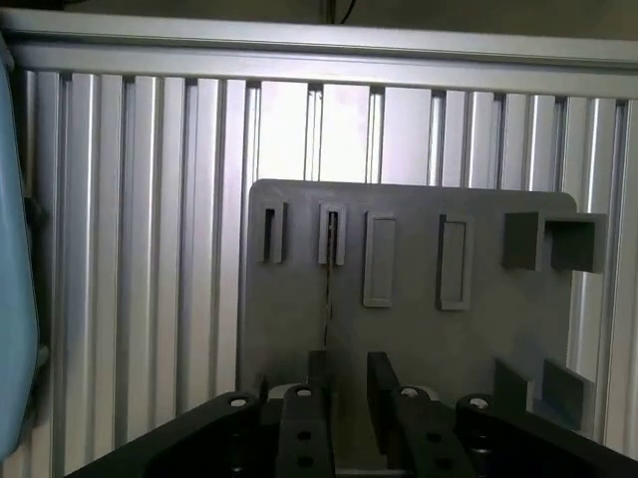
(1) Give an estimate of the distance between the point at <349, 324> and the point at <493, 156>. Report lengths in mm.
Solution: about 144 millimetres
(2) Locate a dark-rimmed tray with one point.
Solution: no dark-rimmed tray visible
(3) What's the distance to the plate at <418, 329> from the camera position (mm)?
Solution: about 247 millimetres
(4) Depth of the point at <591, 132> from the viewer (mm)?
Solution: about 254 millimetres
